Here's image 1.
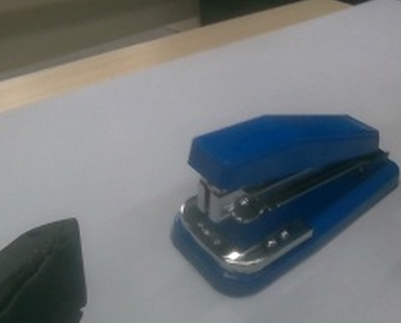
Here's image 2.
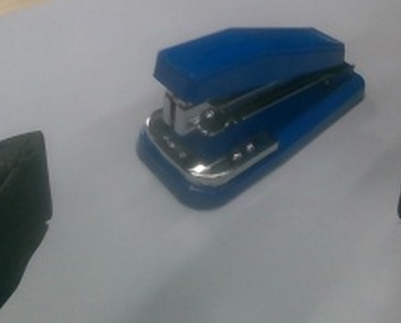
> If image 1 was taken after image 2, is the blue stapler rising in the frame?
no
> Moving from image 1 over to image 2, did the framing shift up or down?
down
